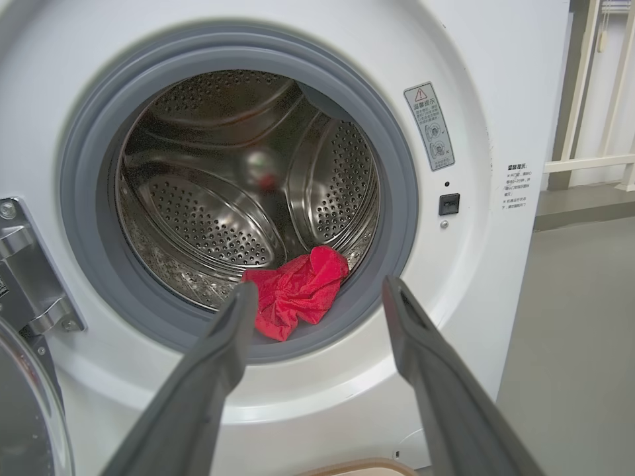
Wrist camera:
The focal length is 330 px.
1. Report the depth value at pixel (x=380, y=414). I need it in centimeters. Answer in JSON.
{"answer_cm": 40.8}
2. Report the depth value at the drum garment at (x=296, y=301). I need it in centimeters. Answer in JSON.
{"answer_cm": 38.2}
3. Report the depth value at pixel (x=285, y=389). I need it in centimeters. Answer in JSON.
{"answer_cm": 38.9}
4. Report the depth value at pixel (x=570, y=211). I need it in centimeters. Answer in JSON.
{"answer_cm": 116.0}
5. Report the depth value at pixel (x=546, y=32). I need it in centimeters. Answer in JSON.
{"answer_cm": 25.0}
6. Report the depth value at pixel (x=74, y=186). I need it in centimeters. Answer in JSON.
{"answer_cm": 25.9}
